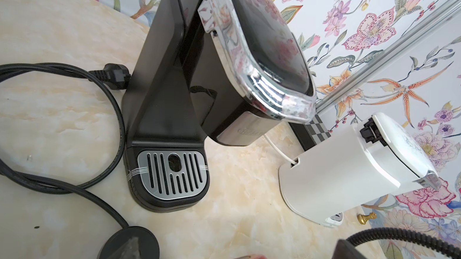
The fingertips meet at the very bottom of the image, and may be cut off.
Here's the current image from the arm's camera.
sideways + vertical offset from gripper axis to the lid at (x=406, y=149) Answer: It's 26.4cm to the right and 6.5cm down in the gripper's frame.
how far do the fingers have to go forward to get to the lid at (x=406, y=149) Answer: 20.7cm from the fingertips.
